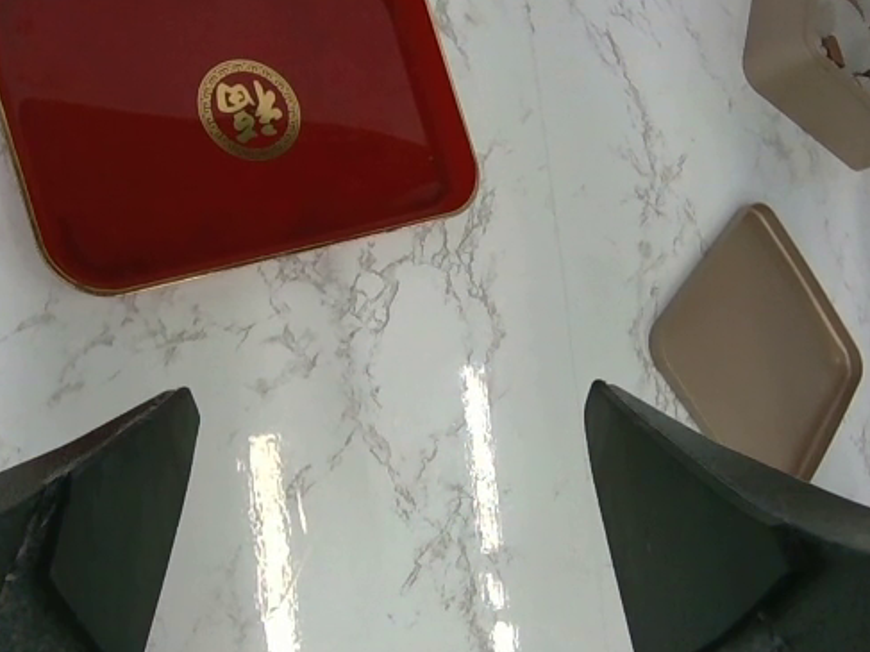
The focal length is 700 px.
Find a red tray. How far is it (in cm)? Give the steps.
Pixel: (224, 102)
Opposite edges: (6, 129), (433, 26)
Apparent span = sqrt((433 - 6)**2 + (129 - 26)**2) = 439 px
Actual span ~ 23.8 cm
Depth = focal length * actual span / apparent span = 700 * 23.8 / 439 = 37.9 cm
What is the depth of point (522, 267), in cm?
44.2
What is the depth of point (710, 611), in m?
0.09
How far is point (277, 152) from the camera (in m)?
0.37
